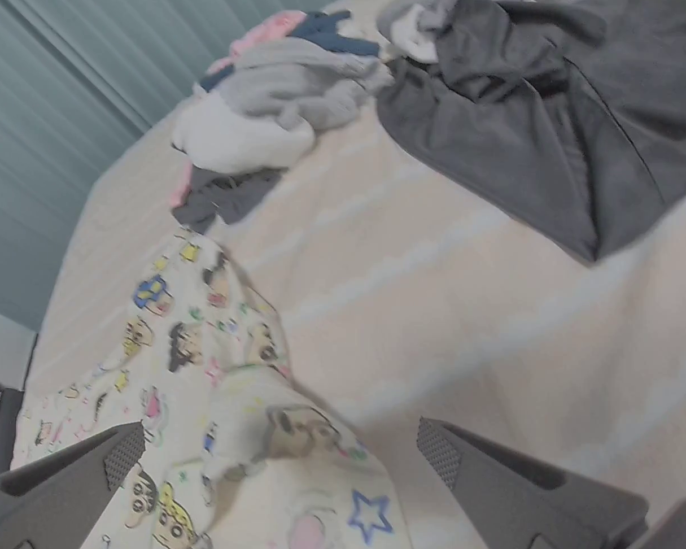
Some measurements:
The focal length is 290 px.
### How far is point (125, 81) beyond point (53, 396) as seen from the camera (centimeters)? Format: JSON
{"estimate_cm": 57.7}

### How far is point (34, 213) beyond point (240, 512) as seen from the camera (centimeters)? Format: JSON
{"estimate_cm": 79.9}

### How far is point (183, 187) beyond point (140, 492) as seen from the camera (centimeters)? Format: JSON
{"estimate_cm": 20.4}

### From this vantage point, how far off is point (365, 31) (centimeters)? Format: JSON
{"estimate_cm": 38.3}

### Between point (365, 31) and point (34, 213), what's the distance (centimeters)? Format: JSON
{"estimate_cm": 169.4}

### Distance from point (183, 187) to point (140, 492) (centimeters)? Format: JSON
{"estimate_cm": 37.1}

